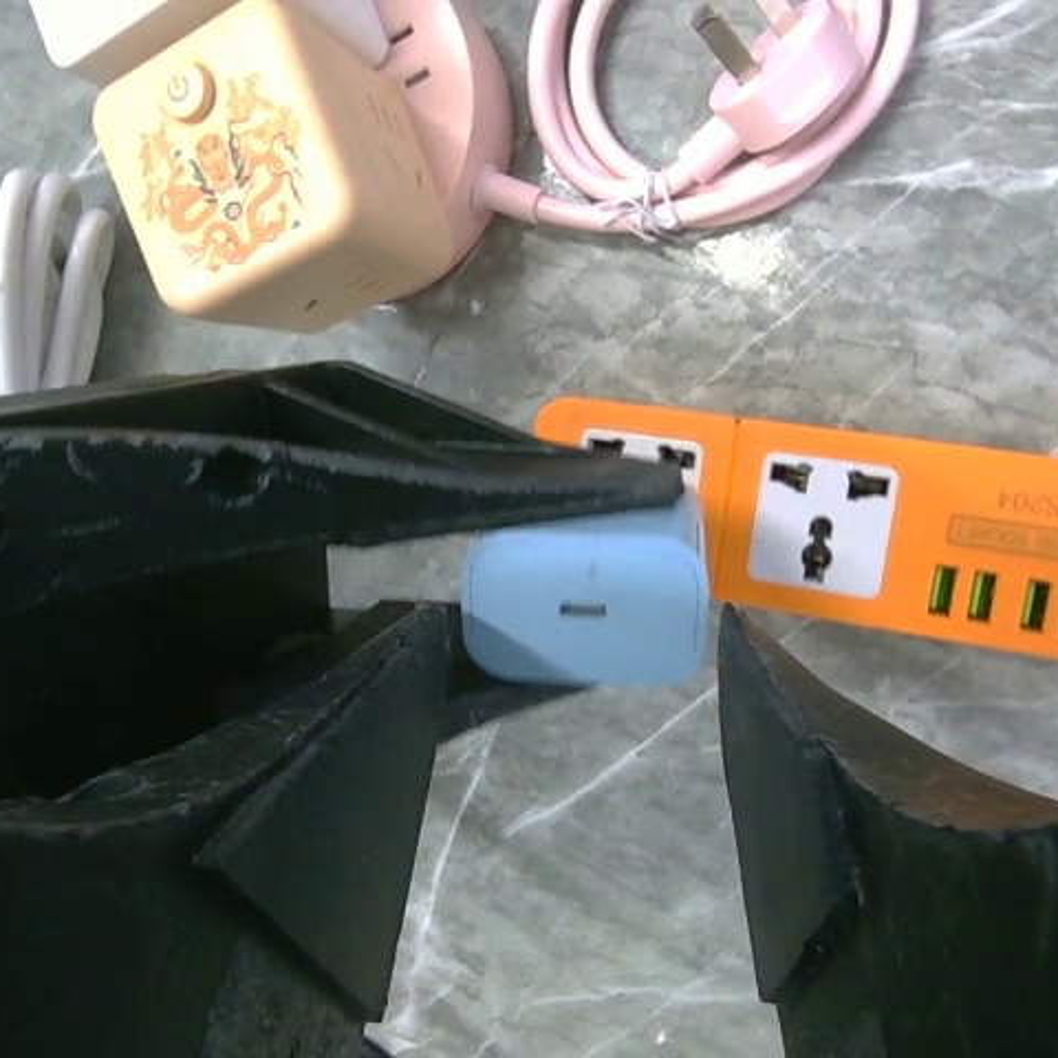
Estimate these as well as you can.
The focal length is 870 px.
Give your best guess for how wide the light blue charger plug is. Give it in cm.
roughly 2.9 cm
What's the range from the camera to the orange power strip in cm?
roughly 21.0 cm
So how long's the light blue charger plug in cm?
roughly 4.2 cm
From the camera, how far is the light blue charger plug in cm?
roughly 14.7 cm
